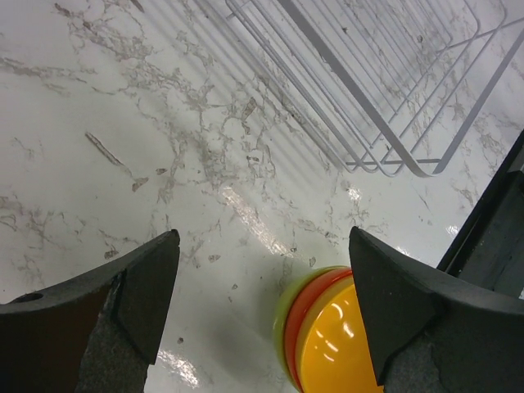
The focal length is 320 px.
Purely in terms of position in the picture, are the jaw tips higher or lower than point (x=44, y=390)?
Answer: Higher.
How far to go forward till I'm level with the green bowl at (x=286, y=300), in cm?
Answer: About 2.1 centimeters.
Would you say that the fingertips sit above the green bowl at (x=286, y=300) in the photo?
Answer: Yes.
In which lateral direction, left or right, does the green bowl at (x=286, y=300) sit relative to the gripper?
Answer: Right.
